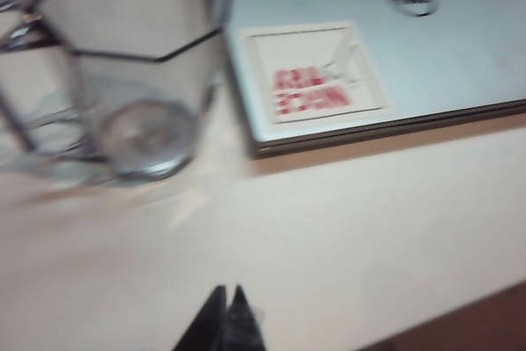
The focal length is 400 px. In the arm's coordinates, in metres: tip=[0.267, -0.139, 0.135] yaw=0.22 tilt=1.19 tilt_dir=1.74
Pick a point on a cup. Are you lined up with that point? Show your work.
Cup: pixel (130, 61)
Where the gripper would land, going straight down: below the picture
Offset right in the picture ≈ -0.044 m
Offset up in the picture ≈ 0.085 m
Picture right, in the arm's axes = (cos(yaw), sin(yaw)) = (cos(0.22), sin(0.22)) = (0.976, 0.218)
Picture up, in the arm's axes = (-sin(yaw), cos(yaw)) = (-0.218, 0.976)
Move = offset right · picture right + offset up · picture up = -0.044 · (0.976, 0.218) + 0.085 · (-0.218, 0.976) = (-0.061, 0.073) m
New position = tip + move = (0.267, -0.139) + (-0.061, 0.073) = (0.206, -0.066) m
Length of the move = √((-0.061)² + 0.073²) = 0.095 m
Lined up (within 0.02 m)? 0.095 ≥ 0.02, so no
